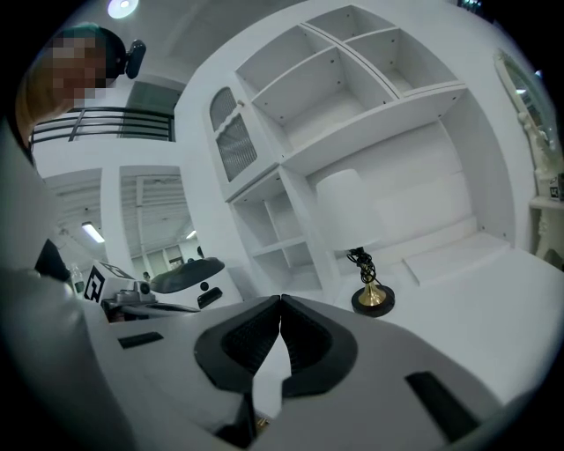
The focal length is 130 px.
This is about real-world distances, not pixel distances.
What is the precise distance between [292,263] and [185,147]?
75.09 inches

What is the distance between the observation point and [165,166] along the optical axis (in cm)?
136.0

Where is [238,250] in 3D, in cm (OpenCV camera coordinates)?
(-35.5, 19.8, 103.5)

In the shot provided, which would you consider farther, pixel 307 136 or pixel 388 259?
pixel 307 136

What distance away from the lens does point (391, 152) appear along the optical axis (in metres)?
0.404

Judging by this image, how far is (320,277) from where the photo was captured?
0.404 metres

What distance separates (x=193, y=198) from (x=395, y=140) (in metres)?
1.745

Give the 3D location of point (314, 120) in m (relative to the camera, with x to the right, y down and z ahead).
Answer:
(0.148, -0.497, 0.519)

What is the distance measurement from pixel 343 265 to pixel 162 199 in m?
3.378

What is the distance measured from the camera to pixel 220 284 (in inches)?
30.09

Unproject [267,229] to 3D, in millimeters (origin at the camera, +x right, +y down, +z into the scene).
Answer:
(-77, 17, 677)

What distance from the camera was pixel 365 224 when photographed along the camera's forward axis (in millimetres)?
263

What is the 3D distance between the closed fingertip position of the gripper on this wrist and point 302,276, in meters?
0.641

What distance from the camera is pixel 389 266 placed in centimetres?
45.6

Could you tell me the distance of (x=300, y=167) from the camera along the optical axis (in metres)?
0.481

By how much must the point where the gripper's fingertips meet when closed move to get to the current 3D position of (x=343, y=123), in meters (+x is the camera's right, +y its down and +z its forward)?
(0.168, -0.325, 0.177)

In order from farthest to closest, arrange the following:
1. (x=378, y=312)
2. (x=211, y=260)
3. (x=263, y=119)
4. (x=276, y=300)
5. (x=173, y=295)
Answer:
(x=211, y=260) → (x=173, y=295) → (x=263, y=119) → (x=378, y=312) → (x=276, y=300)

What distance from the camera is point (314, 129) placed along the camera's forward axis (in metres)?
0.529

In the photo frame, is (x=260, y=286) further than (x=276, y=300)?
Yes

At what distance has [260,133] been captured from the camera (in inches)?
15.63

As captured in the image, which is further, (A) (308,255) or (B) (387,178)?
(A) (308,255)

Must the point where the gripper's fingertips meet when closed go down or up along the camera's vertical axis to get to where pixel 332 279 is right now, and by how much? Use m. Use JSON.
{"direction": "down", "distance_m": 0.151}

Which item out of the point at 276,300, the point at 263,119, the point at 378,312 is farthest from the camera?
the point at 263,119

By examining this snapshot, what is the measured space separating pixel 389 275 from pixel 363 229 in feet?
1.057

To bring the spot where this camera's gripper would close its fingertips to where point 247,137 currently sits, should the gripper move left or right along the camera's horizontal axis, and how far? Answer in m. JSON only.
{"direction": "left", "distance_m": 0.125}

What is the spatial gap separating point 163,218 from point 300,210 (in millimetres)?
4304

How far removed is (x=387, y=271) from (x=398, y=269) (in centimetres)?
4.6
